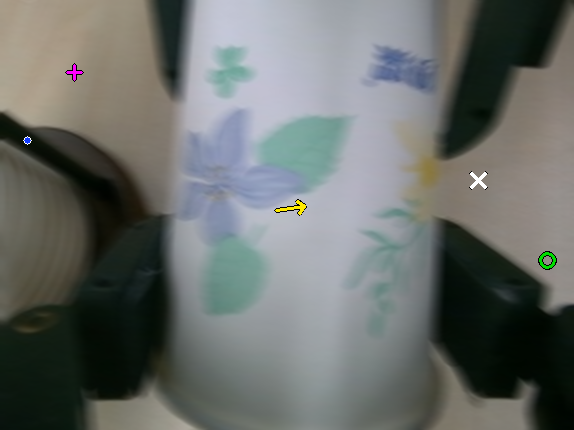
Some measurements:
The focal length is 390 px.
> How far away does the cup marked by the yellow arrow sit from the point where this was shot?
2.0 inches.
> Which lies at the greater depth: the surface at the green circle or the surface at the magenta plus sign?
The surface at the magenta plus sign.
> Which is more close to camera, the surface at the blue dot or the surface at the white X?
The surface at the blue dot.
